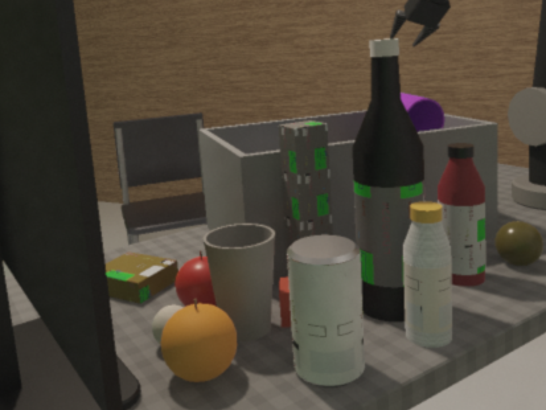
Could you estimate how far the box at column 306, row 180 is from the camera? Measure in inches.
26.8
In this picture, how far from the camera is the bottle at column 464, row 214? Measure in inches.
26.8
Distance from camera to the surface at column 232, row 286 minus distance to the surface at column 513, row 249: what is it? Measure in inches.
-5.4
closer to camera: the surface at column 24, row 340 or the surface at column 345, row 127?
surface at column 24, row 340
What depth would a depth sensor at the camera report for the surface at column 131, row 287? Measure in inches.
28.0
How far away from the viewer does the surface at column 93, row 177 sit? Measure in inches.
10.3
